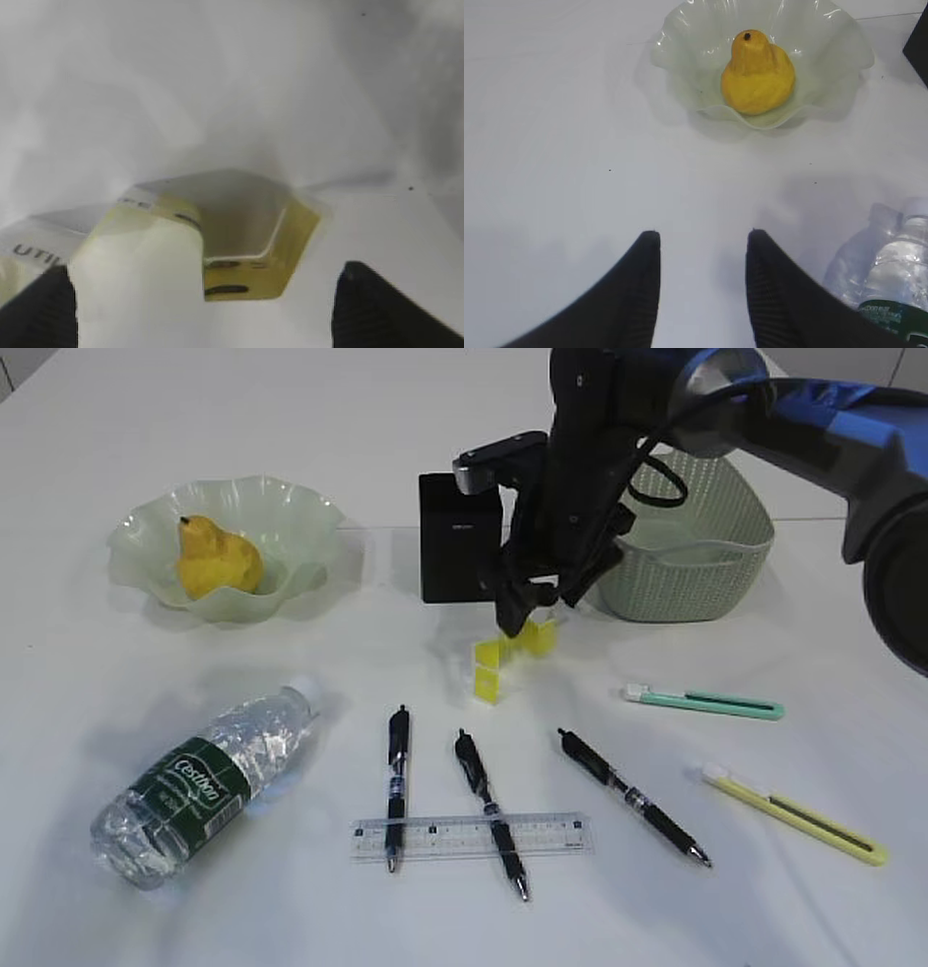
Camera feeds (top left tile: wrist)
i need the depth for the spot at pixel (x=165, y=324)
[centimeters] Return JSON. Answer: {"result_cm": 17}
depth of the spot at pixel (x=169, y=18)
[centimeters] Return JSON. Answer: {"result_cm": 16}
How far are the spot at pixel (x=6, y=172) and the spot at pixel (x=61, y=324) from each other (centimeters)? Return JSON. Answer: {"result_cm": 8}
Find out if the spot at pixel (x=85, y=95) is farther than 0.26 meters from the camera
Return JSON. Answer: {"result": false}
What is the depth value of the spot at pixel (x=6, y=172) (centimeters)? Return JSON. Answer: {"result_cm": 16}
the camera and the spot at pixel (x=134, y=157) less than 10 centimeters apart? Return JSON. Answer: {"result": false}
